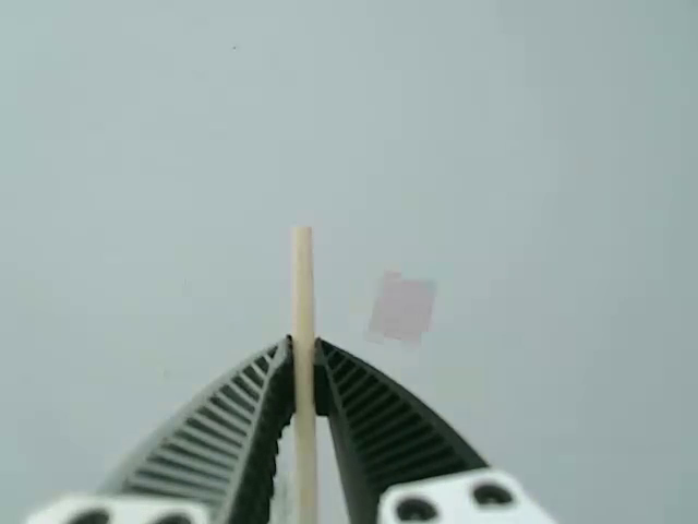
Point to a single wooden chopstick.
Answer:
(302, 284)

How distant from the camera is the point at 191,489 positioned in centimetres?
7.8
